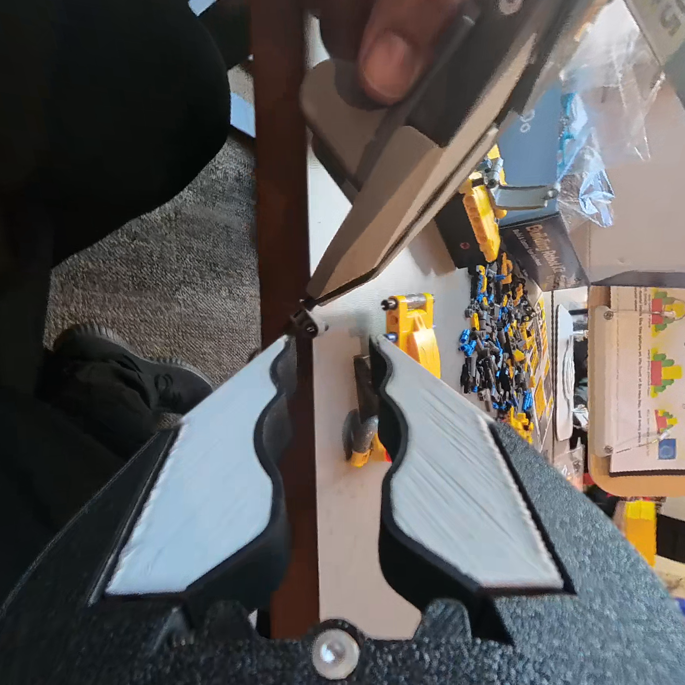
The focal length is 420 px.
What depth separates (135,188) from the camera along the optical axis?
33.3 cm

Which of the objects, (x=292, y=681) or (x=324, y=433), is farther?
(x=324, y=433)

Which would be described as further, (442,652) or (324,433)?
(324,433)

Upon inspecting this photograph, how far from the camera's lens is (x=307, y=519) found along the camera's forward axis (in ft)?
0.597

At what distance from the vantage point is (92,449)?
0.225 metres

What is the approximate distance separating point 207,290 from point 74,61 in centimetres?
72.6

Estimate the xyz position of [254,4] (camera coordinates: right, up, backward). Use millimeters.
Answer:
(-41, 155, -213)

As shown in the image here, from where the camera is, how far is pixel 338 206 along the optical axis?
0.687 ft

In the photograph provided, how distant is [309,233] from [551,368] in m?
0.576

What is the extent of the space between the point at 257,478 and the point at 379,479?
15.9 centimetres

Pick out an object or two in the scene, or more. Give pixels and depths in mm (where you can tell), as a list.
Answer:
- shoe (124, 382)
- model (414, 333): 210 mm
- dark box (542, 241): 424 mm
- plastic bag (596, 100): 446 mm

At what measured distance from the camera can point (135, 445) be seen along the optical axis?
46.4cm

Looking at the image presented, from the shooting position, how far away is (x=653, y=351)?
1.961 ft

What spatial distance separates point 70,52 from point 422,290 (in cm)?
24.1

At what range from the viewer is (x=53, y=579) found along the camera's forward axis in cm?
6.0

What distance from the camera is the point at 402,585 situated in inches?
2.76

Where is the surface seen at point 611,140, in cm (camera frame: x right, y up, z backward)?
(25.4, 18.7, -42.4)
